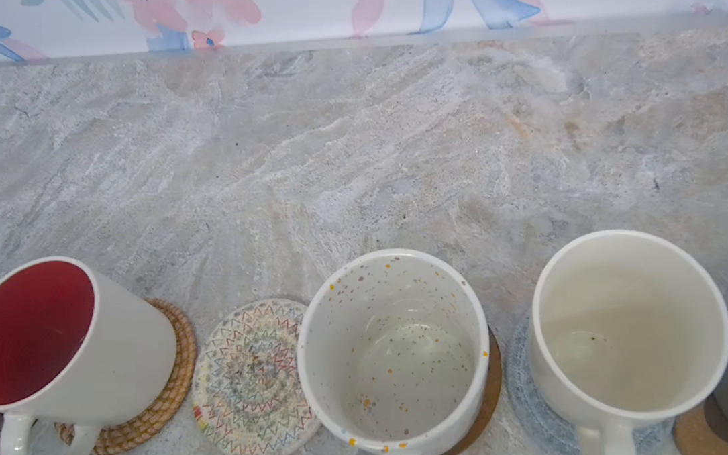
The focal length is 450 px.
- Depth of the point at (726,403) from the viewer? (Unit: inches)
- 8.9 in.
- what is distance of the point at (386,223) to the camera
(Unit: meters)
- 0.362 m.
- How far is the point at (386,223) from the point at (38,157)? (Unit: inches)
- 13.9 in.
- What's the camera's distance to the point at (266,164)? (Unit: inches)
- 16.5 in.
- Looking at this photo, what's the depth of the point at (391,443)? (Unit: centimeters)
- 18.6 cm.
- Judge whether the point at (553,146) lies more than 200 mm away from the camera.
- Yes.
